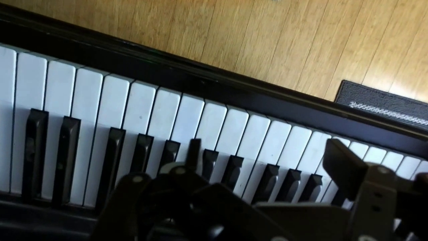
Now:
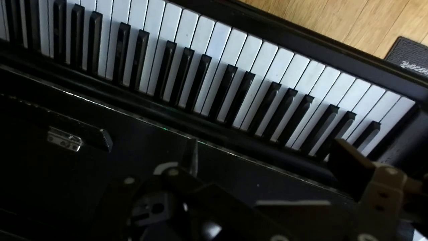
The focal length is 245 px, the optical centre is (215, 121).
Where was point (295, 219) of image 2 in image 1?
on the gripper
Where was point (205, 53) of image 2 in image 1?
[170, 138]
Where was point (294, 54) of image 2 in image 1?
[292, 126]
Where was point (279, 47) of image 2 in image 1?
[271, 119]
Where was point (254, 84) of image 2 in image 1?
[243, 171]
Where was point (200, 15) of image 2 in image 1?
[157, 88]
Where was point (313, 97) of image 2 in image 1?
[320, 176]
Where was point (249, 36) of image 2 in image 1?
[230, 109]
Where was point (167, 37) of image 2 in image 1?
[109, 124]
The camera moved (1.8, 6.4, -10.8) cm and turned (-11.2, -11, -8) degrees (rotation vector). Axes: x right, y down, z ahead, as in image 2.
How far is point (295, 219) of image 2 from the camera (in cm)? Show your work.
Match in image 1: it moves with the camera, so can't triangulate
Depth by eye ≈ 8.8 cm
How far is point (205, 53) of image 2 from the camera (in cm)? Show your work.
Match in image 1: (170, 138)
Lens distortion: small
With the camera's turn undone = (170, 138) rotated by (11.2, 11, 8) degrees = (219, 87)
Shift in y = 87 − 53 = 34 px
Pixels from centre = 87 − 121 = -34 px
Depth = (focal length × move down − pixels from centre × move ahead) / shift = (245 × 6.4 − (-34) × (-10.8)) / 34 = (1568 − 367.2) / 34 = 1200.8 / 34 = 35.3 cm
